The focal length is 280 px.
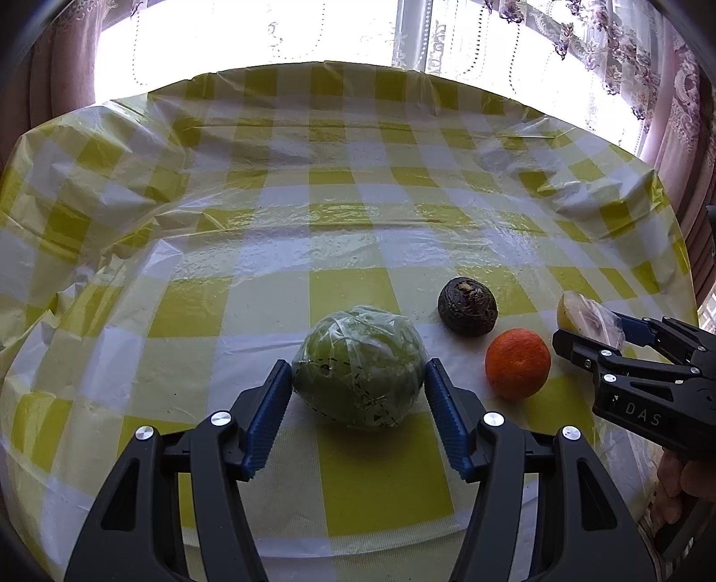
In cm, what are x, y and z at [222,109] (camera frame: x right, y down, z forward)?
(-22.2, -30.3, 32.9)

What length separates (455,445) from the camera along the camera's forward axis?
0.075 metres

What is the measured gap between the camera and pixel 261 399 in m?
0.088

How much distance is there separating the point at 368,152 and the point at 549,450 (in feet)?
1.333

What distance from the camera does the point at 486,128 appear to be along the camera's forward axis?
413 millimetres

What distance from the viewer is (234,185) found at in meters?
0.303

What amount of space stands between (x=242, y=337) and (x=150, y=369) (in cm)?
6.5

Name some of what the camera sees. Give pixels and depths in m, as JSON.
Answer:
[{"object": "wrapped green fruit", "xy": [358, 367], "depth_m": 0.102}, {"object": "dark wrinkled fruit", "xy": [468, 307], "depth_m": 0.155}, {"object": "yellow checked tablecloth", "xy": [358, 224], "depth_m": 0.247}]

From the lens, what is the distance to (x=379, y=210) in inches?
10.68

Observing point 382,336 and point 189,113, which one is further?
point 189,113

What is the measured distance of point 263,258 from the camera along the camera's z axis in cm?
20.4

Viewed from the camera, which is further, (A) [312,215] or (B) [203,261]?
(A) [312,215]

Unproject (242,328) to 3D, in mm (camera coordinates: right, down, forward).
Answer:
(-71, 19, 156)

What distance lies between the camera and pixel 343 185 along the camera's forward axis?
31.2cm

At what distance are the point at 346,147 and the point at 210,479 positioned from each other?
41.4 cm

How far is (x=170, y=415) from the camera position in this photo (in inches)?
4.37

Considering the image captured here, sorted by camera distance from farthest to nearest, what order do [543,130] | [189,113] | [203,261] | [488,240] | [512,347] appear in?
1. [543,130]
2. [189,113]
3. [488,240]
4. [203,261]
5. [512,347]

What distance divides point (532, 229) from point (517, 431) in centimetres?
30.1
